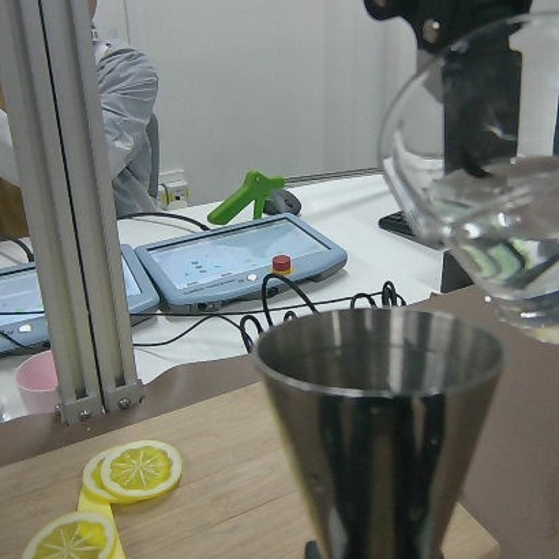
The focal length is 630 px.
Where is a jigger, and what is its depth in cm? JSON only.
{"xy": [367, 446], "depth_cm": 12.4}
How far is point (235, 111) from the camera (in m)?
2.676
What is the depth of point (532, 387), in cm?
59.2
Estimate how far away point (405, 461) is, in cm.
12.5
